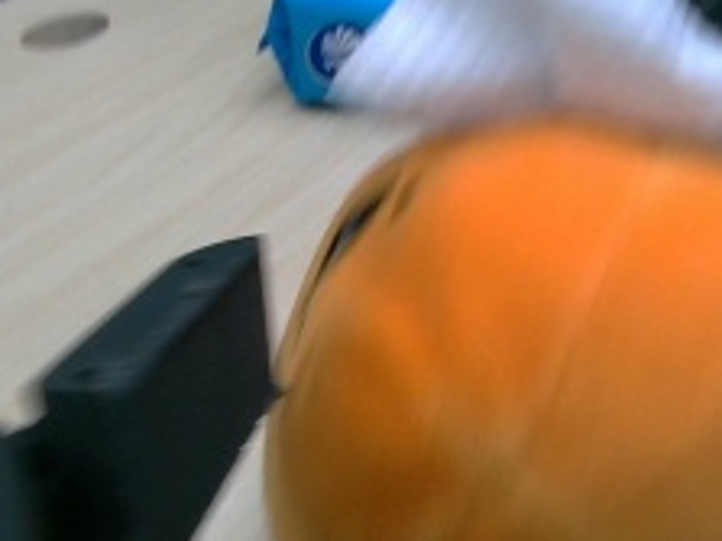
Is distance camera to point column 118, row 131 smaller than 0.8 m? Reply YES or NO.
YES.
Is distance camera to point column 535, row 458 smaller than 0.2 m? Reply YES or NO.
YES.
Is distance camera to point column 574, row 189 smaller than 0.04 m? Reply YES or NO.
NO.
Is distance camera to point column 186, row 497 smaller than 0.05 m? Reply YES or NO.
NO.
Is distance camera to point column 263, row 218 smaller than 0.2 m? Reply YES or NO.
NO.
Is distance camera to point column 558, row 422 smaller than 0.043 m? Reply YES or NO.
NO.
